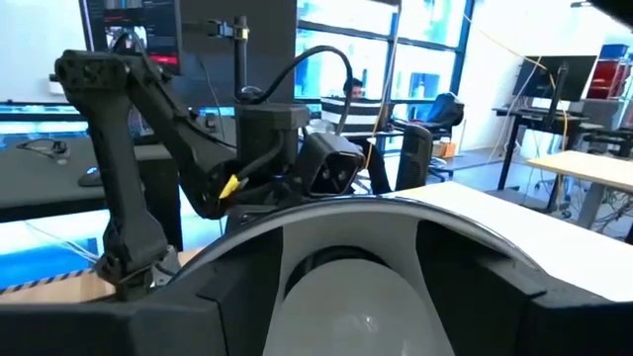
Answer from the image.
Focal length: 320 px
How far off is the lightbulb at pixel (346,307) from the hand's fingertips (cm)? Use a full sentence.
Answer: The lightbulb at pixel (346,307) lies roughly 2.5 centimeters from the fingertips.
